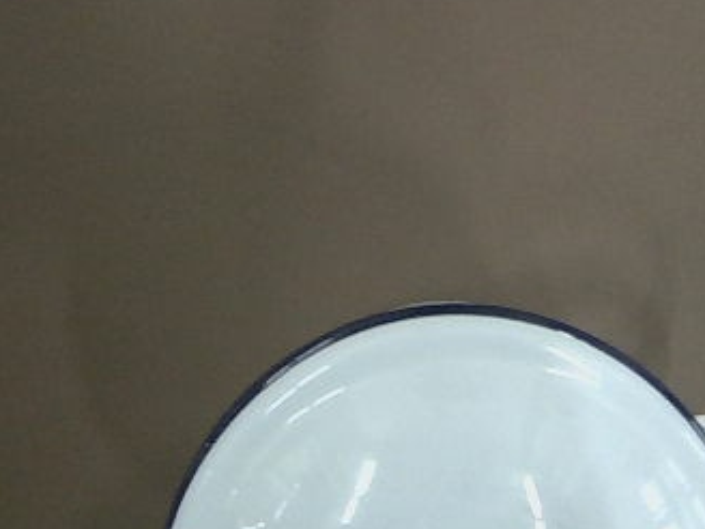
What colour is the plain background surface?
Brownish grey
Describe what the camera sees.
A round, glossy white dish or bowl with a dark rim sits at the bottom of the view, partly cut off by the edge of the photo. It is against a plain brownish-grey surface, and bright reflections show on its shiny inside. A small bit of something white is visible at the right edge.
distance from camera to the spot at <121, 306>?
11.4in
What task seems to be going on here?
The task isn't clear from this photo, though the camera may be approaching or moving over the round dish.
